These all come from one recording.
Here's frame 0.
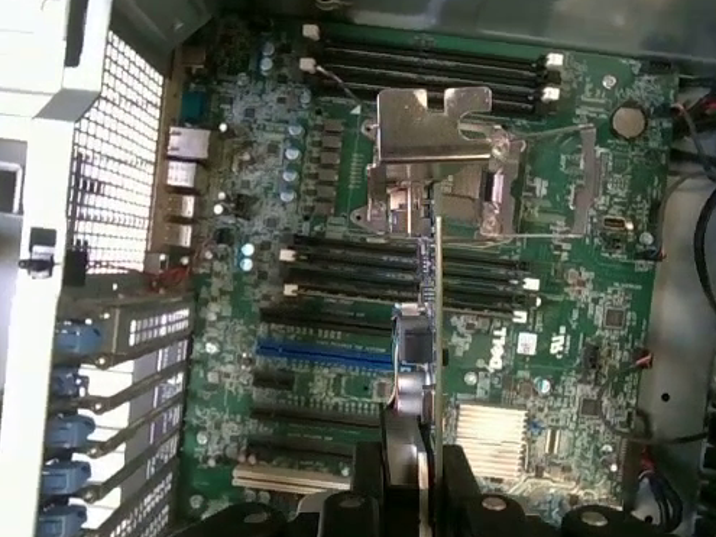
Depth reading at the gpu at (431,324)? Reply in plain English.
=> Maybe 145mm.
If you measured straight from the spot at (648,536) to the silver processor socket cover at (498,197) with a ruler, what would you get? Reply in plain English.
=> It comes to 270mm.
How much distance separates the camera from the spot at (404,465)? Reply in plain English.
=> About 132mm from the camera.
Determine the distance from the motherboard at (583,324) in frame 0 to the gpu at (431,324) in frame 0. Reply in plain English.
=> About 240mm apart.
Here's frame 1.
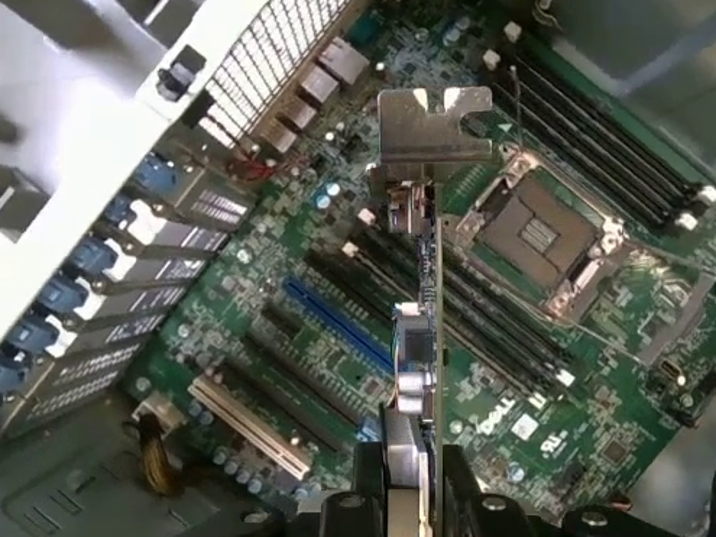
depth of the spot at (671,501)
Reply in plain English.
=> Maybe 343mm.
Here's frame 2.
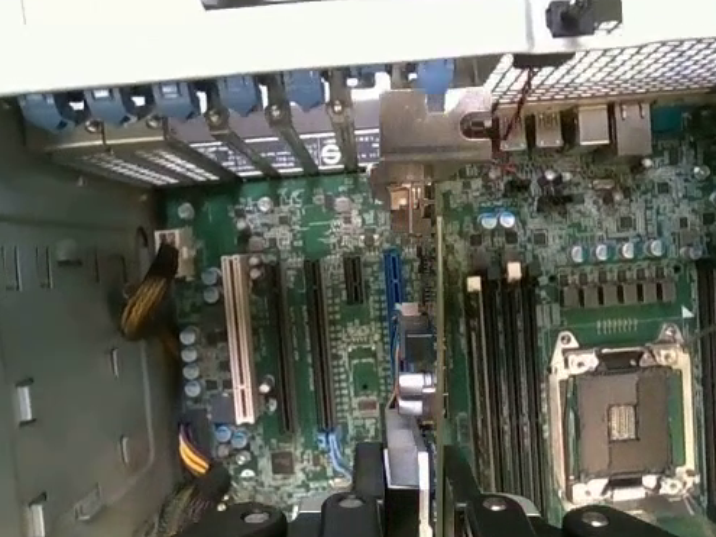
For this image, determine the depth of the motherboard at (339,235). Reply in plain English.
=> The depth is 298mm.
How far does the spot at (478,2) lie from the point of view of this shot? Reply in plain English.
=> Approximately 146mm.
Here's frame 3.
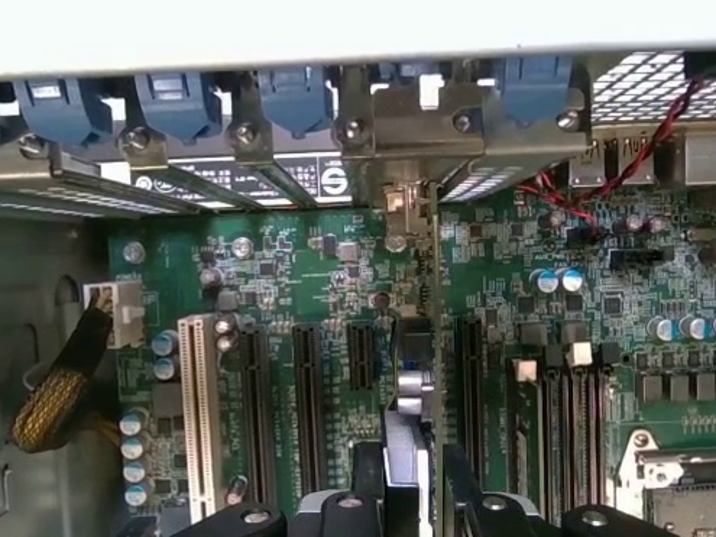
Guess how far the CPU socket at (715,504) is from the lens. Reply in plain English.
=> Estimated at 216mm.
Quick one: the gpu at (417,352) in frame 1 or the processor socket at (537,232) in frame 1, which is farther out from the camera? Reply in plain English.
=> The farther one is the processor socket.
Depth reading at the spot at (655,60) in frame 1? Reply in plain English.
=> It's 286mm away.
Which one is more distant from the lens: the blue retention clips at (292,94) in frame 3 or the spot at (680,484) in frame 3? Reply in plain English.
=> The farther one is the spot at (680,484) in frame 3.
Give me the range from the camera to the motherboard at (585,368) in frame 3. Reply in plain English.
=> That's 212mm.
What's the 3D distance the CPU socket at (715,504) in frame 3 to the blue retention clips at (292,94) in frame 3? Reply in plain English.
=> Close to 228mm.
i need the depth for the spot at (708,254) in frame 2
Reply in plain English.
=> About 294mm from the camera.
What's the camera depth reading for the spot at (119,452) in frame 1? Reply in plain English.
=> 304mm, roughly.
